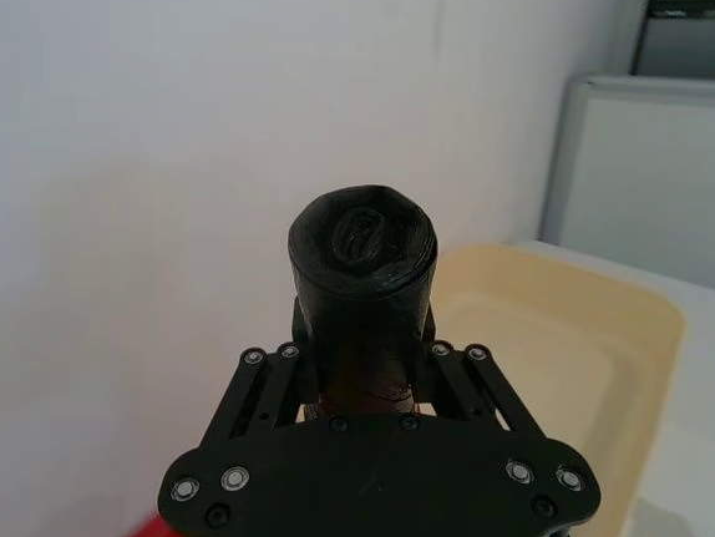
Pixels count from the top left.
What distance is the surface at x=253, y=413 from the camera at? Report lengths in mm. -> 137
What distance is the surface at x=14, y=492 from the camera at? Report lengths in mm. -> 244
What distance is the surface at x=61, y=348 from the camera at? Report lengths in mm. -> 243
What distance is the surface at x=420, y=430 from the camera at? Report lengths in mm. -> 111
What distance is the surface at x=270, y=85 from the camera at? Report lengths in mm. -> 305
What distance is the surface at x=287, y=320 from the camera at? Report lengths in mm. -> 382
